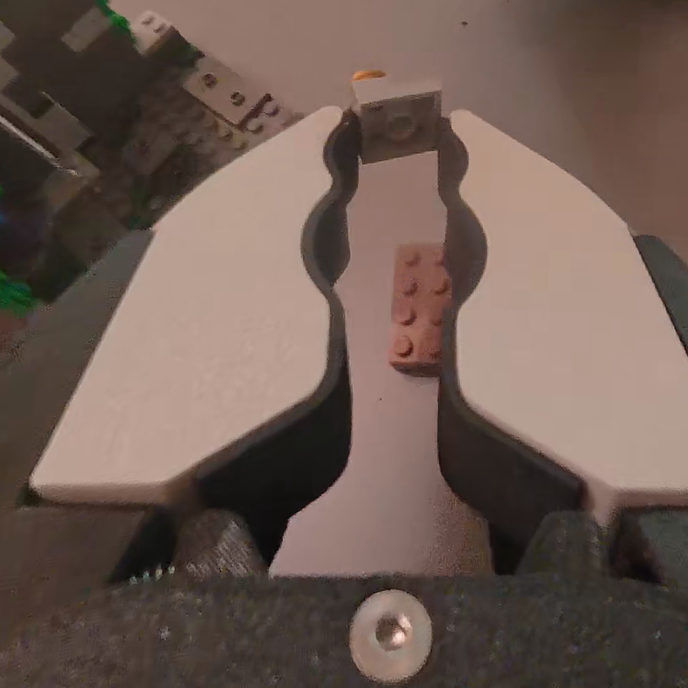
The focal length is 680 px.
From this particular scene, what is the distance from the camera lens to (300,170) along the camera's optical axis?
0.104 meters

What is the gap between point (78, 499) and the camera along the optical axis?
0.229 ft

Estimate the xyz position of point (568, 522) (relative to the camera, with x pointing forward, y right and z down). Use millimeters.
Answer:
(64, 20, 14)

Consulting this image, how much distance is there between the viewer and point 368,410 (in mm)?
186

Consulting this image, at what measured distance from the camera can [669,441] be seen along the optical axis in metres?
0.069

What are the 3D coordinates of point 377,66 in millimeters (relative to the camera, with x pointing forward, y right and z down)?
(216, 12, -96)

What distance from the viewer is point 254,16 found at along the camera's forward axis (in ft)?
0.799

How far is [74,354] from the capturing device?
0.081 meters

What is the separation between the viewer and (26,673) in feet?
0.185

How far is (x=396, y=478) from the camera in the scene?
0.178 m

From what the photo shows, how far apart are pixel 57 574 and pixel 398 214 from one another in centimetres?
15.0
